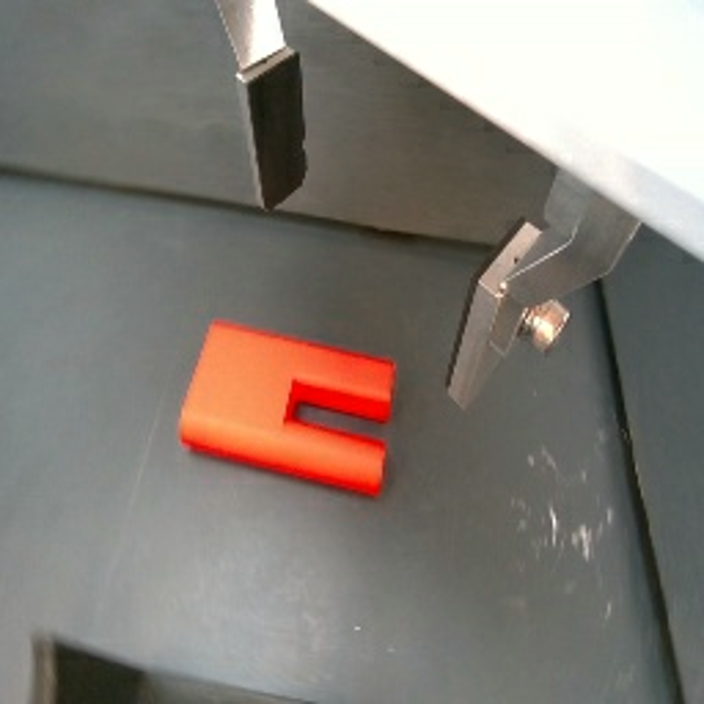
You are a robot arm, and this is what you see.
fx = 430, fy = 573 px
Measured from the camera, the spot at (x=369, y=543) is 20.5 cm away.
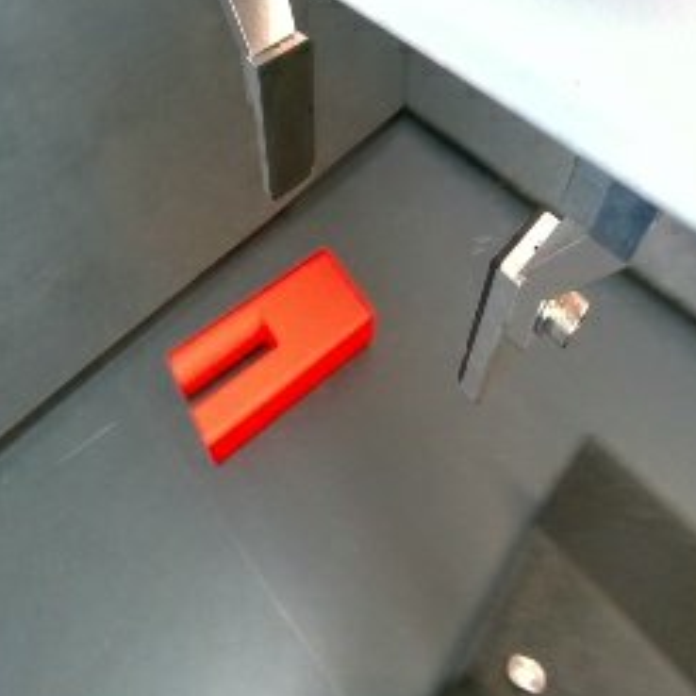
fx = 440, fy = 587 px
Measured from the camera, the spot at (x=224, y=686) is 18.1 cm away.
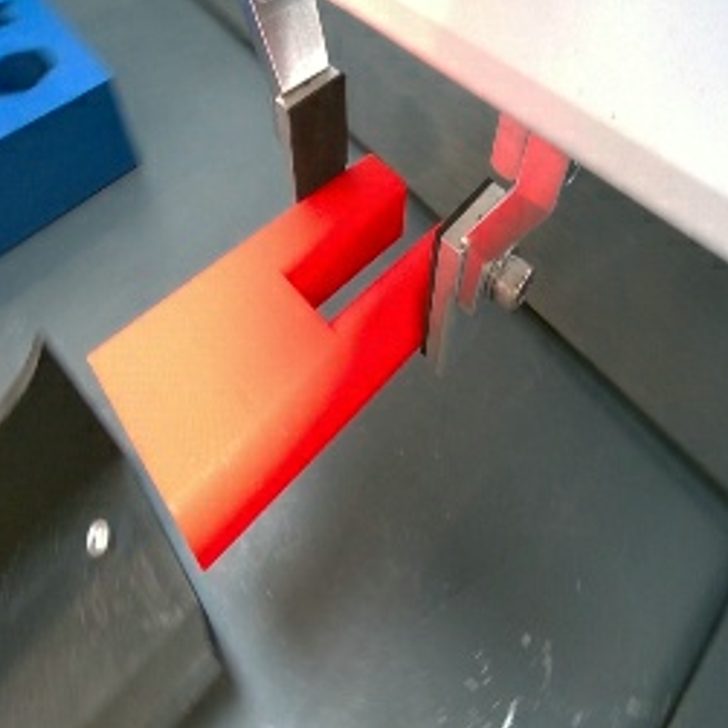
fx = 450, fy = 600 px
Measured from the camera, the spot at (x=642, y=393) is 22.8 cm away.
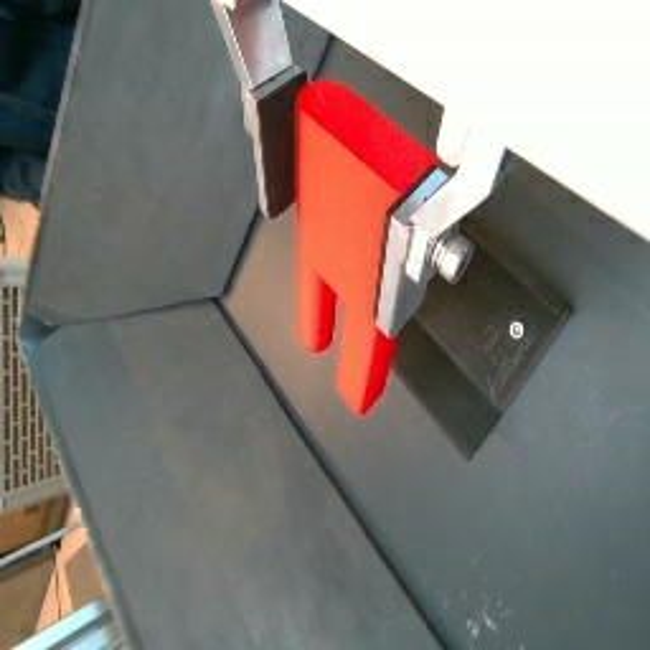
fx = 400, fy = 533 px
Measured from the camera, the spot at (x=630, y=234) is 26.1 cm away.
